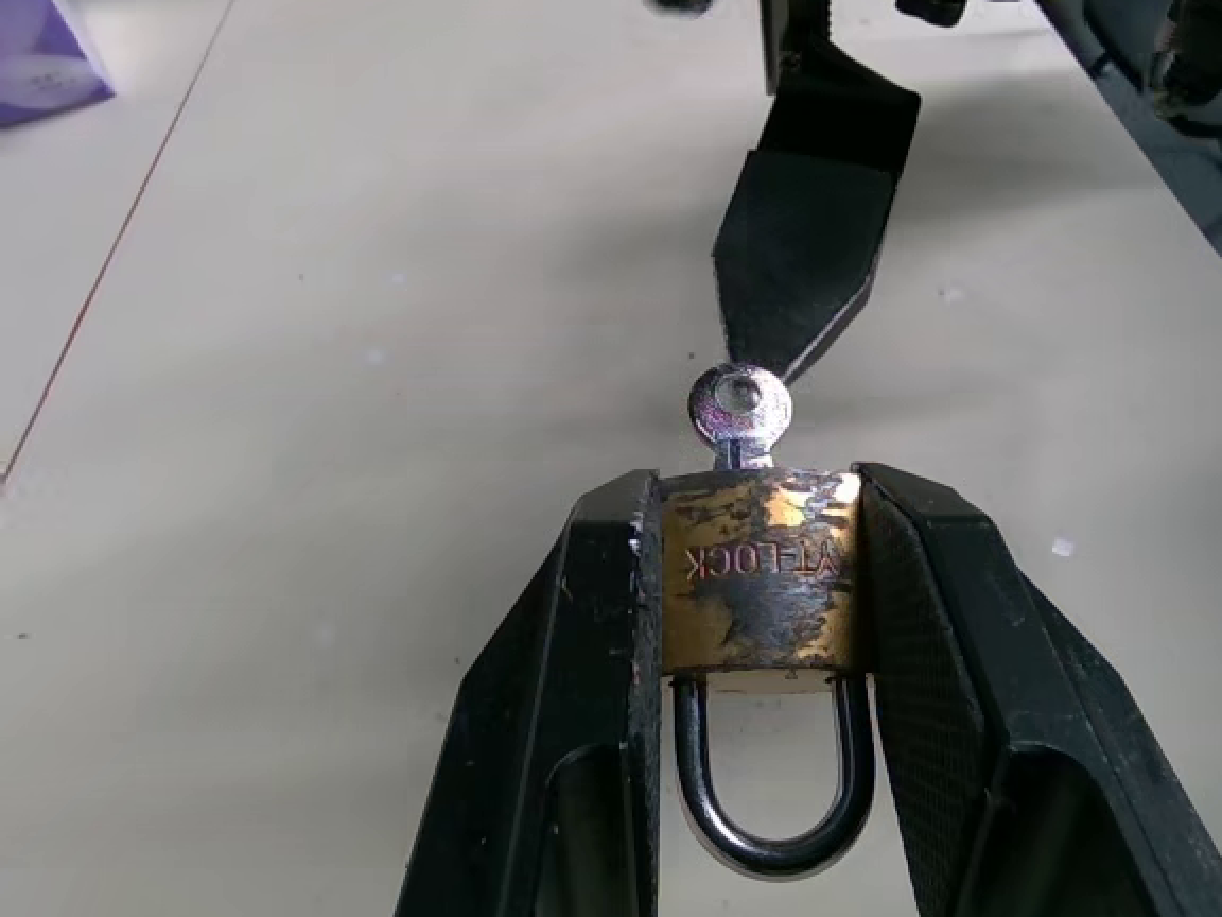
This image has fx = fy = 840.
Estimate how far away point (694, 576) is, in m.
0.088
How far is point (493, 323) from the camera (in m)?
0.264
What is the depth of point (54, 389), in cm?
25.4
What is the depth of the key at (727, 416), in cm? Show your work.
Actual span ~ 1.3 cm
Edges: (690, 416), (792, 416)
Span in pixels = 792 - 690 = 102 px
Distance = focal length * actual span / span in pixels = 840 * 1.3 / 102 = 10.7 cm
